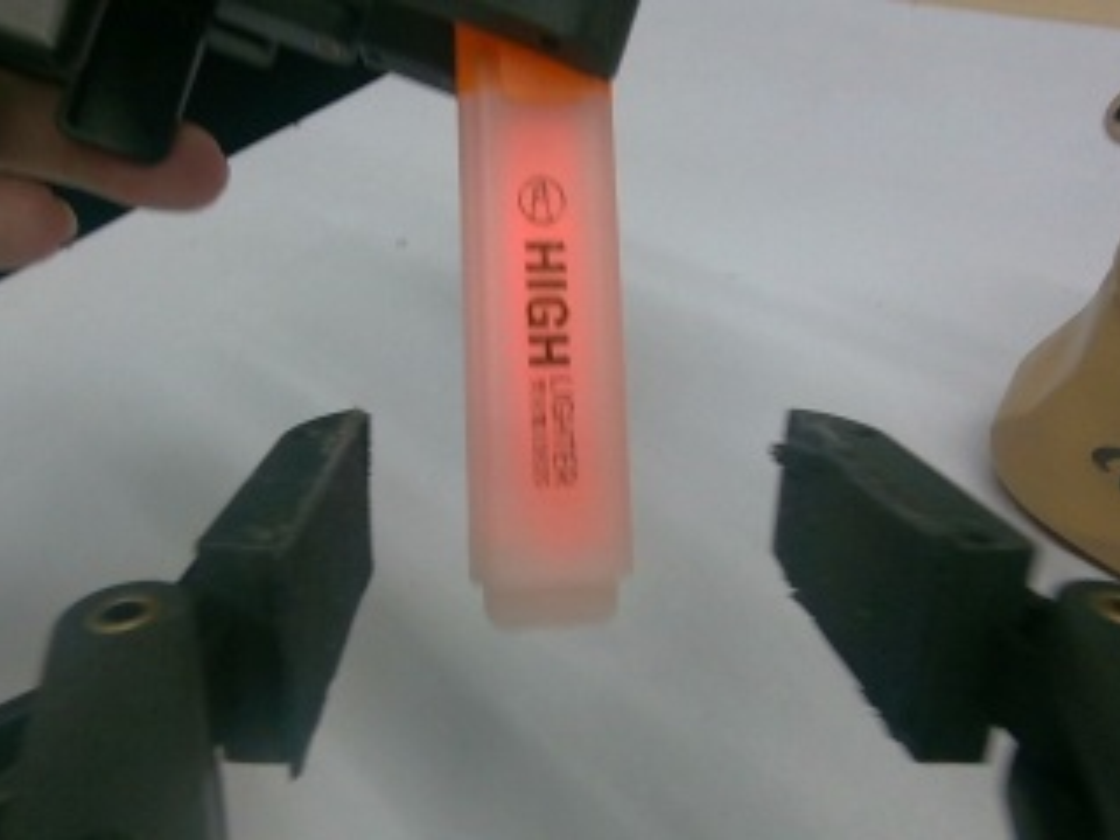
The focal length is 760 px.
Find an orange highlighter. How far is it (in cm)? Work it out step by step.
Location: (547, 358)
Endpoints: (535, 55), (553, 625)
Size in the image = sqrt((553 - 535)^2 + (625 - 55)^2) = 570 px
Physical size: about 8.1 cm
Depth = focal length * physical size / size in the image = 760 * 8.1 / 570 = 10.8 cm
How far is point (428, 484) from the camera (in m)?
0.21
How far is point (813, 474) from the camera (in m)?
0.09
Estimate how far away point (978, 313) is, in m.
0.22
